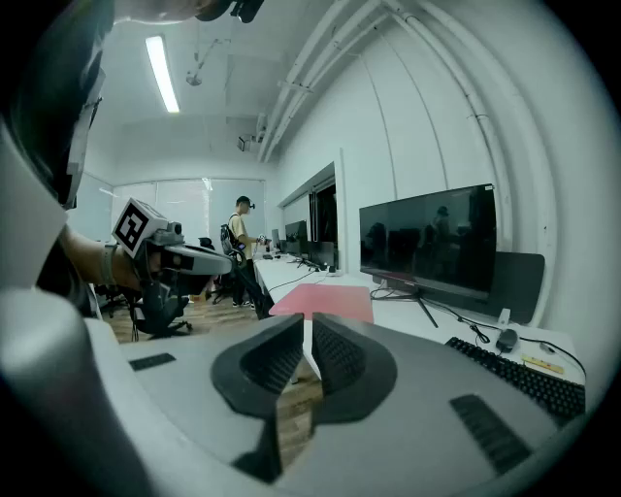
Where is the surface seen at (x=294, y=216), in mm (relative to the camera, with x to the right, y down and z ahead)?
(-279, -505, 2690)

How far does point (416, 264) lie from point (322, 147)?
153.5 cm

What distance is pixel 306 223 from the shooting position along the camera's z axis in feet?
4.369

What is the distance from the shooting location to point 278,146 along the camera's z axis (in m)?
3.060

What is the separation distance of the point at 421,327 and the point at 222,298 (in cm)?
290.3

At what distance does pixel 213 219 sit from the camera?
2.684 m

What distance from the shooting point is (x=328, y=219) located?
2.055 m

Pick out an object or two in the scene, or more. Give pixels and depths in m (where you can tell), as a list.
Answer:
- mat [325, 301]: 0.695 m
- person [241, 255]

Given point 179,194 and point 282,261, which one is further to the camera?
point 179,194

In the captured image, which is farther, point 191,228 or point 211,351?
point 191,228

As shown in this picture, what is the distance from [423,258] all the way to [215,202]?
11.073 feet

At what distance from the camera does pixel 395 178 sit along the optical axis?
78.4 centimetres

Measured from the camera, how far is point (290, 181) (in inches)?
93.86

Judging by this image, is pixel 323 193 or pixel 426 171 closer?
pixel 426 171

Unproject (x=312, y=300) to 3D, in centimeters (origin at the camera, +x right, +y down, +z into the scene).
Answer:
(1.8, 28.8, 71.6)

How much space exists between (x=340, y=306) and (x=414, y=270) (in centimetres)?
36.0

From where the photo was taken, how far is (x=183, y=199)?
2359 millimetres

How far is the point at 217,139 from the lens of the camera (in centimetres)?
250.3
